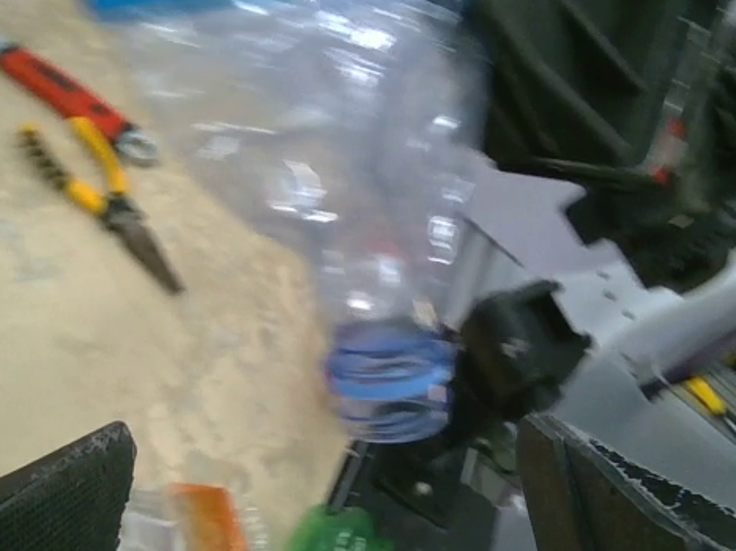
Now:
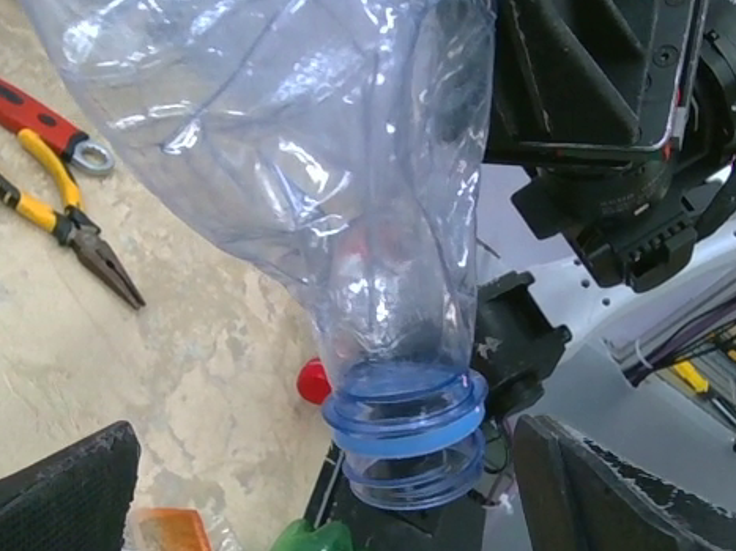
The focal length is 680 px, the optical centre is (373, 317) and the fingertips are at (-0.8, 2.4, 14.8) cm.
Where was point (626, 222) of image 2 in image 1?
[667, 231]
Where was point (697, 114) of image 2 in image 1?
[735, 132]
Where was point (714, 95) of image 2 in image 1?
out of view
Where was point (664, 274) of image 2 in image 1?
[703, 281]
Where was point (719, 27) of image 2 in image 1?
out of view
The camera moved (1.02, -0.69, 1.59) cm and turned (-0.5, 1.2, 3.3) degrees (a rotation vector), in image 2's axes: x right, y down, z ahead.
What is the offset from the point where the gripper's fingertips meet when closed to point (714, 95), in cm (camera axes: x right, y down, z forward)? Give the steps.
Same point in image 1: out of view, so can't triangulate
Depth ≈ 24.0 cm
Right of the camera ≈ 12.2 cm
Down from the camera ≈ -7.9 cm
From the fingertips = (right, down, depth) - fingertips = (12.2, -7.9, 24.0) - (-0.8, 2.4, 14.8) = (13.0, -10.3, 9.2) cm
Is that point where the fingertips would close? no
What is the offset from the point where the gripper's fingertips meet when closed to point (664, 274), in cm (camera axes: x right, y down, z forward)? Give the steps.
Same point in image 1: (703, 281)
Lens distortion: too large to triangulate
Depth ≈ 33.2 cm
Right of the camera = (x - centre x) * depth / focal length = (664 - 373) * 33.2 / 680 = 14.2 cm
Down from the camera = (y - centre y) * depth / focal length = (274 - 317) * 33.2 / 680 = -2.1 cm
From the fingertips = (right, down, depth) - fingertips = (14.2, -2.1, 33.2) - (-0.8, 2.4, 14.8) = (15.0, -4.5, 18.4) cm
Is that point where the fingertips would close? no
